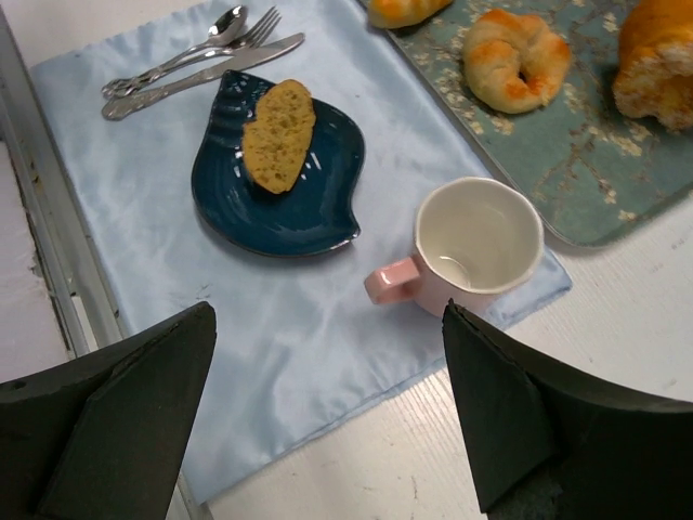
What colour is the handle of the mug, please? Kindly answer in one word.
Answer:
Pink
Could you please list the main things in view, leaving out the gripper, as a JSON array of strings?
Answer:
["cloth", "plate", "slice of bread", "mug", "cutlery", "tray", "bread rolls"]
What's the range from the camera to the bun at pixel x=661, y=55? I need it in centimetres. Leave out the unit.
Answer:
35.4
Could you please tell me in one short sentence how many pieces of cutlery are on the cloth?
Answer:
There are three pieces of cutlery on the cloth.
